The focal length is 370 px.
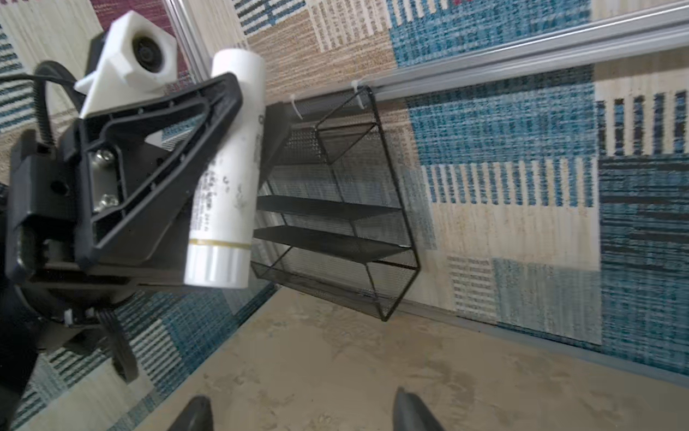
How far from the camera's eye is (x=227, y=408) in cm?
59.9

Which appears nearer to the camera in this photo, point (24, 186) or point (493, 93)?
point (24, 186)

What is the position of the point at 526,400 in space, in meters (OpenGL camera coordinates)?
(0.224, -0.216, -0.493)

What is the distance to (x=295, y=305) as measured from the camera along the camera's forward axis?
2.590 feet

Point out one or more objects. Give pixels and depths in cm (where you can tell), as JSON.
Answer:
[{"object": "small white cylindrical tube", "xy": [231, 171], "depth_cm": 13.6}, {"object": "black wire shelf", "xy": [352, 226]}]

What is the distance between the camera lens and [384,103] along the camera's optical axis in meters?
0.556

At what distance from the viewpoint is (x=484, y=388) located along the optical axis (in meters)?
0.520

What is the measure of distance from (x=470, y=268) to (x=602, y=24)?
1.170 feet

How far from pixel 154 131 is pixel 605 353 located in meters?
0.621

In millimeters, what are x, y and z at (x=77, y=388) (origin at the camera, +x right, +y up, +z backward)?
(-467, -283, -599)

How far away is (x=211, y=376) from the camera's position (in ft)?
2.207

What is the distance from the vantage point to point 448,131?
526mm

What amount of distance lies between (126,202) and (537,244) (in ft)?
1.740

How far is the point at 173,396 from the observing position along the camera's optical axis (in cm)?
65.4

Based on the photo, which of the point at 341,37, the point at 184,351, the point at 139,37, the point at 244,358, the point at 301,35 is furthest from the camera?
the point at 184,351

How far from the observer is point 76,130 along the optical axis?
0.490ft

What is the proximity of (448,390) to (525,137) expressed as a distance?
1.079 ft

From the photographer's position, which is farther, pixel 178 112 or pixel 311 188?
pixel 311 188
